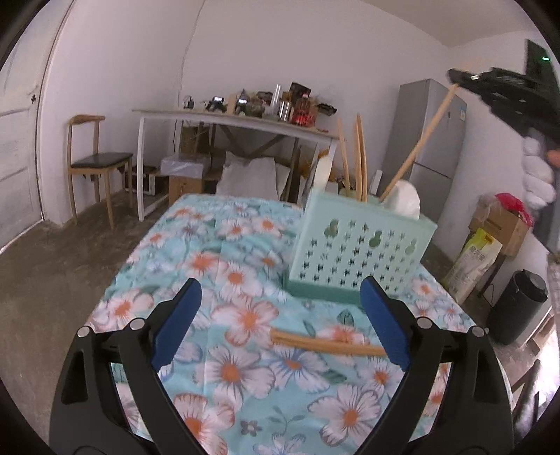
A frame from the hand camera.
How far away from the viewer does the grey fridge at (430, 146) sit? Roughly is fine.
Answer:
157 centimetres.
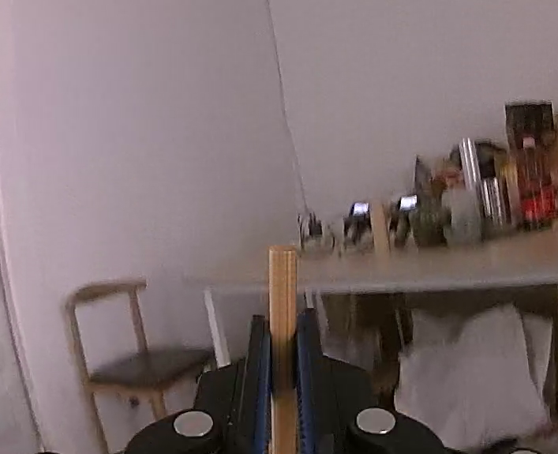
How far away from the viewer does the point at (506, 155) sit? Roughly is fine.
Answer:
177 centimetres.
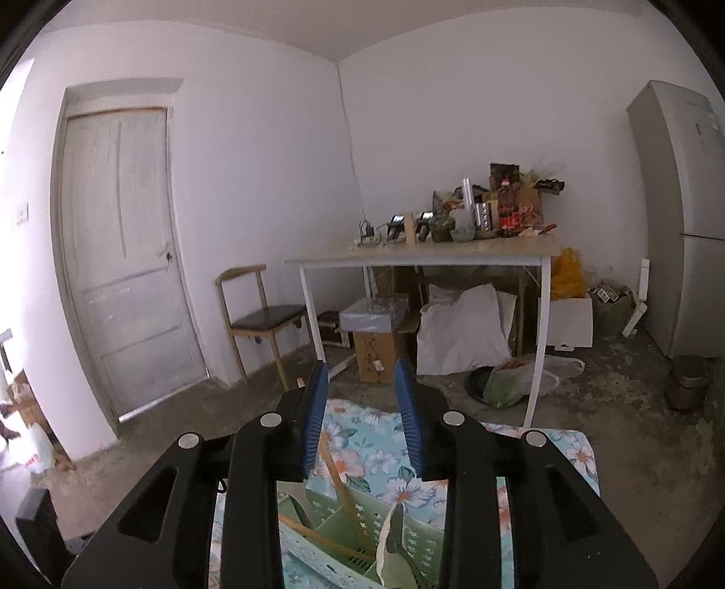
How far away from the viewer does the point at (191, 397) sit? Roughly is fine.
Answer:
147 centimetres.
